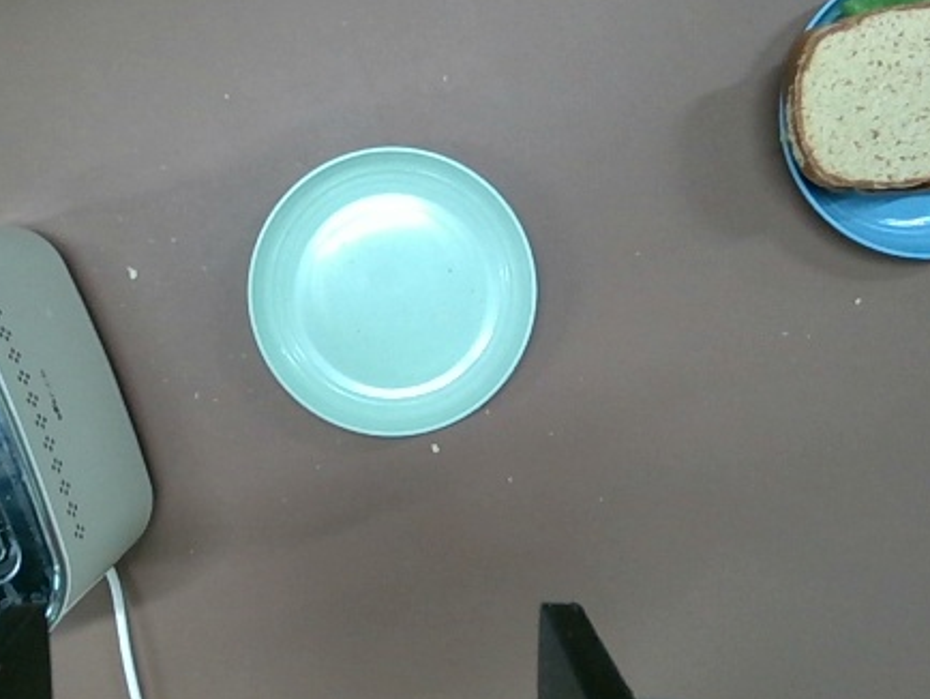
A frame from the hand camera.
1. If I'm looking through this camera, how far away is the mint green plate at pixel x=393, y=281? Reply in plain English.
I'd estimate 23.1 inches.
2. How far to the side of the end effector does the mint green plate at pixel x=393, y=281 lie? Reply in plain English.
1.6 inches to the right or so.
